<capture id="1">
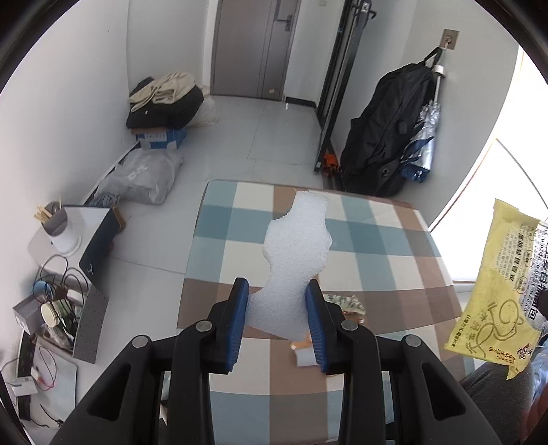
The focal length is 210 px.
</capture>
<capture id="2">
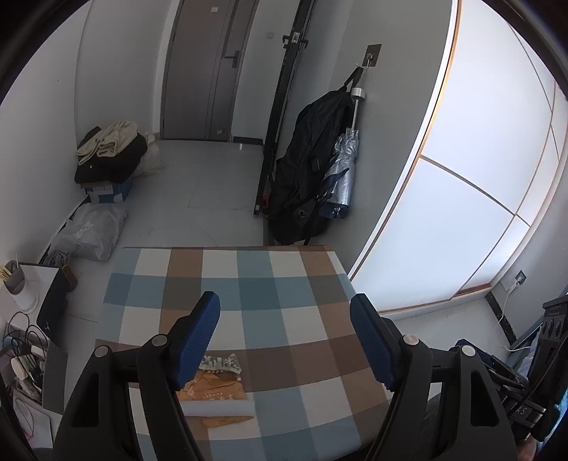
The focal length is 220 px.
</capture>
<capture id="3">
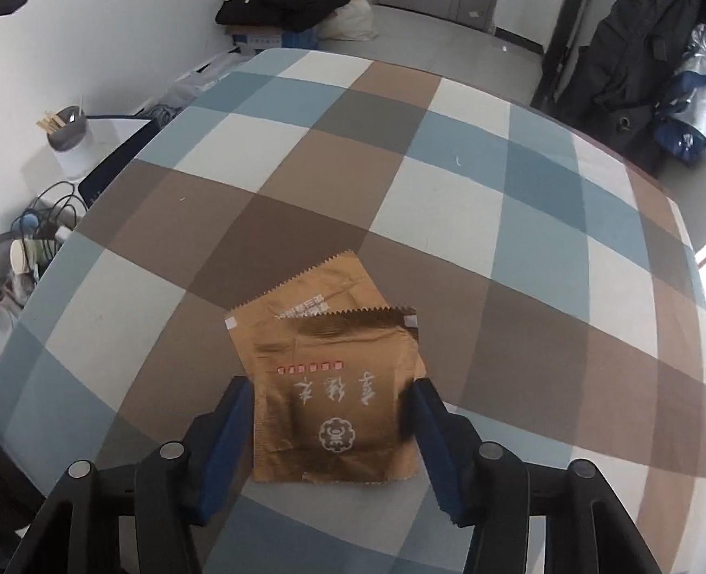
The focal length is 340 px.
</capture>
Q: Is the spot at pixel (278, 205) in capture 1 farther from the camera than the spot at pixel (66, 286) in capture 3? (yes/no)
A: Yes.
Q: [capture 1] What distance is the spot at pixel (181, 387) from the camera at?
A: Roughly 0.044 metres.
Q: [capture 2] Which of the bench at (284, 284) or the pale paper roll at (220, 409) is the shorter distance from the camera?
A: The pale paper roll.
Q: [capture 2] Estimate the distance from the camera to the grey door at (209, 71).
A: Roughly 1.683 metres.
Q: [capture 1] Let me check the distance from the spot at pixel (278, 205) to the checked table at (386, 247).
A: Roughly 0.193 metres.
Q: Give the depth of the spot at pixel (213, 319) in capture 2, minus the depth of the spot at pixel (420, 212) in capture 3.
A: -0.067 metres.
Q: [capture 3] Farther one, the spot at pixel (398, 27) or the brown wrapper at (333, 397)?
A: The spot at pixel (398, 27).
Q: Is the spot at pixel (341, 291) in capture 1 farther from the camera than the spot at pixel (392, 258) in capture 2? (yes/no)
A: No.
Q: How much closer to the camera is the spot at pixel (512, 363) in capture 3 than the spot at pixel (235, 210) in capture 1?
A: 0.193 metres.
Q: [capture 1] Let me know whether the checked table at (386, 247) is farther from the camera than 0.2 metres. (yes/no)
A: Yes.
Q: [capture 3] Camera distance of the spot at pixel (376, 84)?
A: Roughly 0.229 metres.
